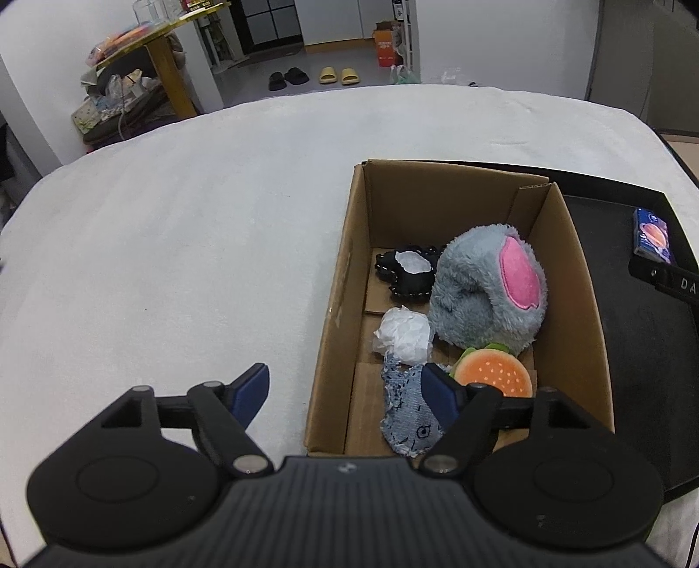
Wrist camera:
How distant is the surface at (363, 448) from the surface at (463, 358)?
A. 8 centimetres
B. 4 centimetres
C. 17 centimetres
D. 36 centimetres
A. 8 centimetres

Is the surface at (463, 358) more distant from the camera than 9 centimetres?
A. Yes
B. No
A. Yes

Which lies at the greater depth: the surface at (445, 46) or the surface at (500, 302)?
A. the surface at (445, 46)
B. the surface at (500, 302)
A. the surface at (445, 46)

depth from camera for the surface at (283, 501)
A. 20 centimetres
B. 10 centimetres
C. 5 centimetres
C. 5 centimetres

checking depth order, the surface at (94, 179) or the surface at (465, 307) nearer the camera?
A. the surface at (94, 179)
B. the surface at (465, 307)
B. the surface at (465, 307)

